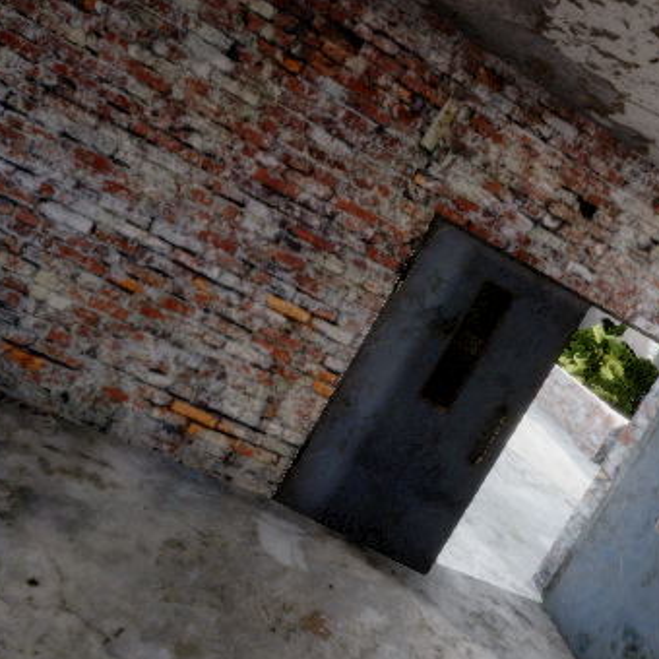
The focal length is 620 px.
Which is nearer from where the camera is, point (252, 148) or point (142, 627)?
point (142, 627)

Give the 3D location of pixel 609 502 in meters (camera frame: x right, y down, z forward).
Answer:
(2.12, 1.27, 4.73)

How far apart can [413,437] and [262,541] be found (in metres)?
1.13

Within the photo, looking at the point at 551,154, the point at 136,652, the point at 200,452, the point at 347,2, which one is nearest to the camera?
the point at 136,652

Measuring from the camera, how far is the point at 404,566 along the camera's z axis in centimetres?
446

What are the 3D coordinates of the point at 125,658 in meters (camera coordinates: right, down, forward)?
(-0.81, 1.29, 2.78)

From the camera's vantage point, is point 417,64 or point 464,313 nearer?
point 417,64

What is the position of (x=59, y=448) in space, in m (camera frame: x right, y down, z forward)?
(-1.49, 0.63, 3.73)

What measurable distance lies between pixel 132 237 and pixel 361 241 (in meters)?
1.36

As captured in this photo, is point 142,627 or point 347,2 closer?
point 142,627

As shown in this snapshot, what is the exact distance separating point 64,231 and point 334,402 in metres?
1.94

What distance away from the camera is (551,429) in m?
10.8

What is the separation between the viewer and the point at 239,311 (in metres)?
3.91

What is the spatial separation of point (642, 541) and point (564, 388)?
7802 mm

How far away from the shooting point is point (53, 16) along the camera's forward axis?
3226 millimetres

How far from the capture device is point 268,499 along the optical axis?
435cm

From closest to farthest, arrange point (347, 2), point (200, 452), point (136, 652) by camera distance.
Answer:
point (136, 652) → point (347, 2) → point (200, 452)

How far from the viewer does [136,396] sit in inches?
158

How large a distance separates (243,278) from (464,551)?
2.89m

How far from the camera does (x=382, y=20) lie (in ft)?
11.2

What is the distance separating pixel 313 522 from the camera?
4373 millimetres

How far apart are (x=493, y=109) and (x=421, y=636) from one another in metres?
3.19

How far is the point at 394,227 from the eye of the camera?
3845mm
